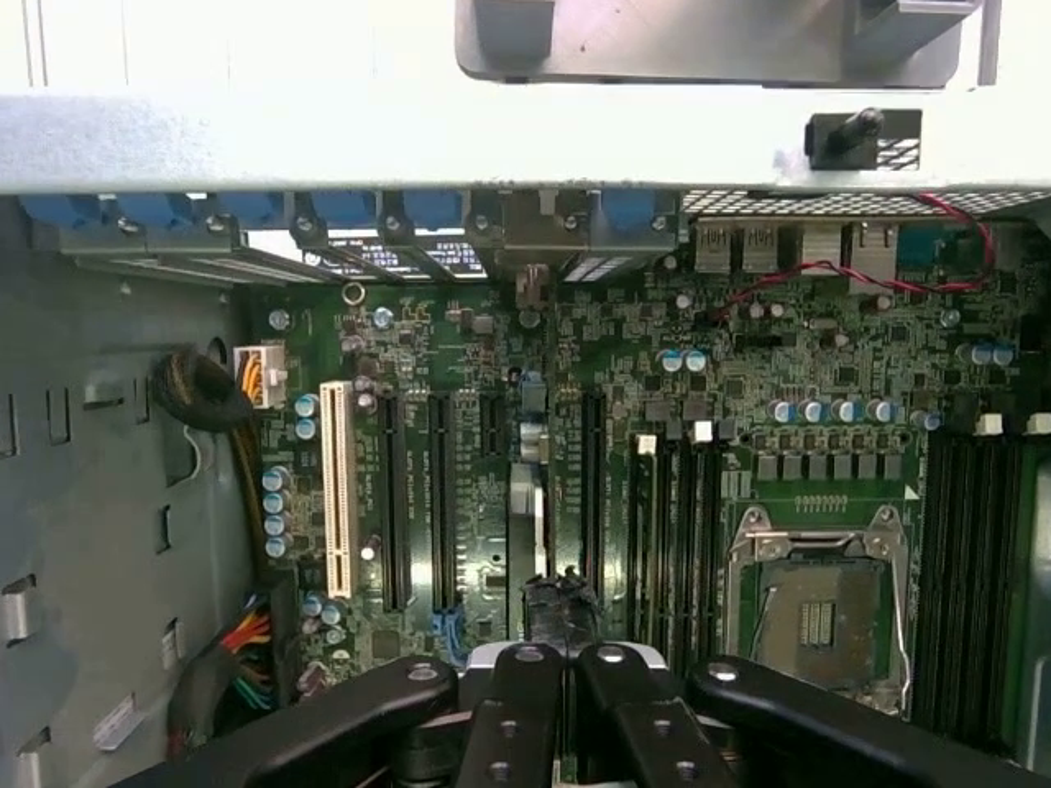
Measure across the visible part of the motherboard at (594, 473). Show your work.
Physical size ≈ 28.1 cm
Opposite edges: (265, 477), (951, 470)
Apparent size = √((951 - 265)² + (477 - 470)²) = 686 px
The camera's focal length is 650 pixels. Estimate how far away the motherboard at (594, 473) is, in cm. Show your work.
Distance = focal length × physical size / apparent size = 650 × 28.1 / 686 = 26.6 cm
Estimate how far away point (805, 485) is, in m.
0.27
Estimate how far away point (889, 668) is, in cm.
27.4
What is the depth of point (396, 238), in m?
0.15
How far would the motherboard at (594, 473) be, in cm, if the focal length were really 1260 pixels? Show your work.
Distance = focal length × physical size / apparent size = 1260 × 28.1 / 686 = 51.6 cm
